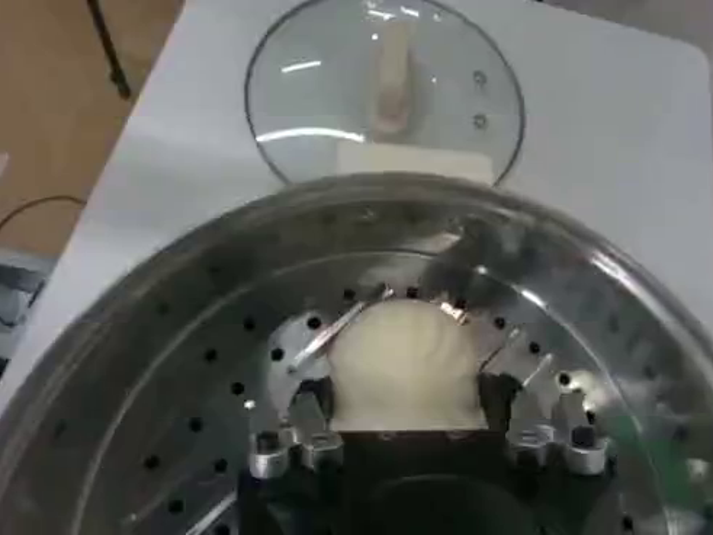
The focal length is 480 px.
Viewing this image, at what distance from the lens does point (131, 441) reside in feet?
0.72

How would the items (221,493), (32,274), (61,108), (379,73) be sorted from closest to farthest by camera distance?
1. (221,493)
2. (379,73)
3. (32,274)
4. (61,108)

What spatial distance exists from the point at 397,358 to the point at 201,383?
0.10 meters

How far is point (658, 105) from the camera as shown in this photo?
0.50m

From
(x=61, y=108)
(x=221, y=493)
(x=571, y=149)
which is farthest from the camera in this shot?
(x=61, y=108)

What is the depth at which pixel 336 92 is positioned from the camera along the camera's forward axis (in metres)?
0.49

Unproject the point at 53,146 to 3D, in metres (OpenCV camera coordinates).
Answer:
(-0.791, -0.316, 1.282)

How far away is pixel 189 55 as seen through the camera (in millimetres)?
504

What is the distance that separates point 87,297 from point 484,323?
327mm

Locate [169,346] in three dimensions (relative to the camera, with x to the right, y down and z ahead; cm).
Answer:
(-9.0, 3.8, 23.3)

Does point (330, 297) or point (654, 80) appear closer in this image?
point (330, 297)

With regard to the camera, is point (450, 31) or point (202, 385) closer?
point (202, 385)

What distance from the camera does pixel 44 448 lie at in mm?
174

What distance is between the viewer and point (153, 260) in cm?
18.1

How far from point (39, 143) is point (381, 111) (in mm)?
1210

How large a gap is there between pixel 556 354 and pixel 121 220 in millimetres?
375

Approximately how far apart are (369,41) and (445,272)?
0.36 meters

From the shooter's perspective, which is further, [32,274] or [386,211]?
[32,274]

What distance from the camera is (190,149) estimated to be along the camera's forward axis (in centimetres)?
46.2

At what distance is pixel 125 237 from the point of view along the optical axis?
0.42m

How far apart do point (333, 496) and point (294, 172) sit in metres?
0.37

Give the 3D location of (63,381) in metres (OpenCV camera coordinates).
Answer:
(-0.103, 0.040, 0.171)

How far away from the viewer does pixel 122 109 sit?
1.34 m
